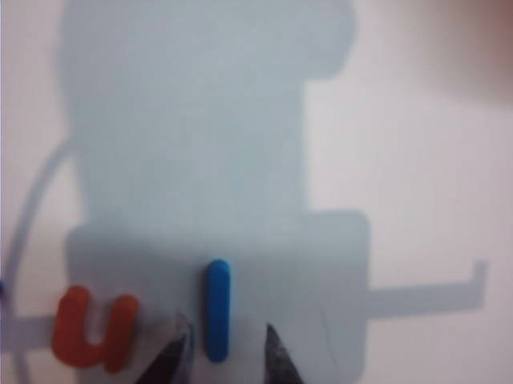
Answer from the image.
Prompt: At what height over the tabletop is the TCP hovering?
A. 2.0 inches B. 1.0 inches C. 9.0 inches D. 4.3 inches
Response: B

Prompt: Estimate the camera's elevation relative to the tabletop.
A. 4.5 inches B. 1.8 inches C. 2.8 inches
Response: A

